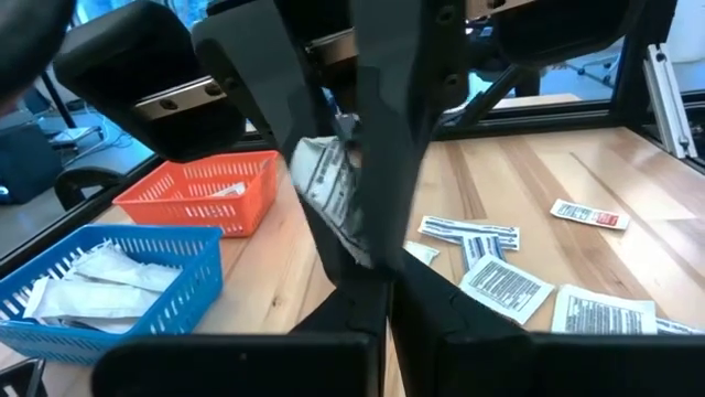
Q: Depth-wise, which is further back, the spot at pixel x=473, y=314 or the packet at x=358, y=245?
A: packet at x=358, y=245
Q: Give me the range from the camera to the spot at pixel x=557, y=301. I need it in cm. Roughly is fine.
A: 26
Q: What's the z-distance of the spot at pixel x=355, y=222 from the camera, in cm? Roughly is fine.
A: 10
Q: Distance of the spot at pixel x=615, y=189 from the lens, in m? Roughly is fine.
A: 0.38
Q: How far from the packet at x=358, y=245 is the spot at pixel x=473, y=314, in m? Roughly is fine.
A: 0.04
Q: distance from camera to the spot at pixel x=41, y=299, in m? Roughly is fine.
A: 0.24
